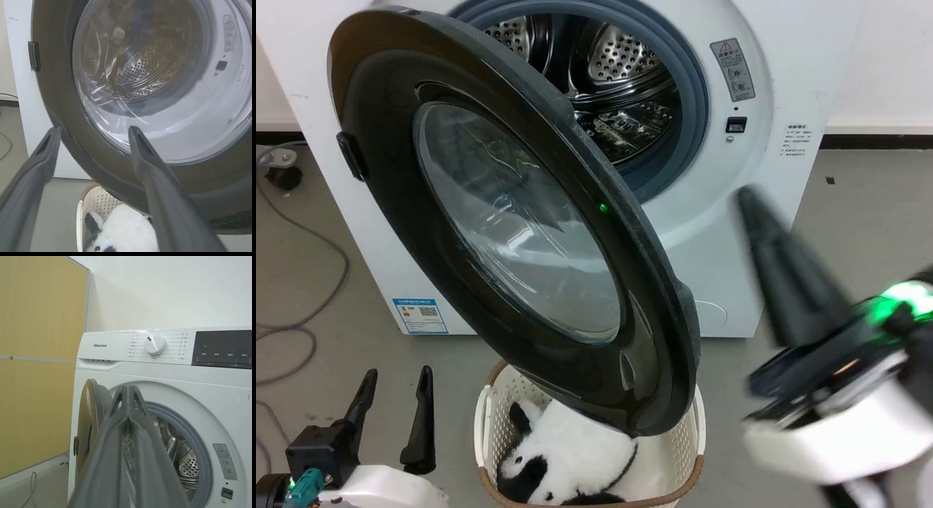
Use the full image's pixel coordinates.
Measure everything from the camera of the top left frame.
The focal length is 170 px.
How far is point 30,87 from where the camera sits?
39.5 centimetres

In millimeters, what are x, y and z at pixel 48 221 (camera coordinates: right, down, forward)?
(-243, 300, 507)

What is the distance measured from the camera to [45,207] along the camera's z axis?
0.54m

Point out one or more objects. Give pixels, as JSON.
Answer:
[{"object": "door", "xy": [173, 104]}]

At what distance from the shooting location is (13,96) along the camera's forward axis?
91.9 centimetres

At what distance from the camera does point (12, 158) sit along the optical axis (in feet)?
2.18

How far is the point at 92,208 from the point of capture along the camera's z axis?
512mm

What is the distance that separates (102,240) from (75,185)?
10.15 inches

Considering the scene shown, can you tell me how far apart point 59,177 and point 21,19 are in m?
0.53

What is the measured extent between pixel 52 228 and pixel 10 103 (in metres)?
0.80

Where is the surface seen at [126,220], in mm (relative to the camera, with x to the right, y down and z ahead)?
(0, 241, 443)

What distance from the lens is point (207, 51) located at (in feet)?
1.40

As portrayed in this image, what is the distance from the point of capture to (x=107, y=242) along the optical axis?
405 millimetres

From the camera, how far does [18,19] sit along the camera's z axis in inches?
12.21
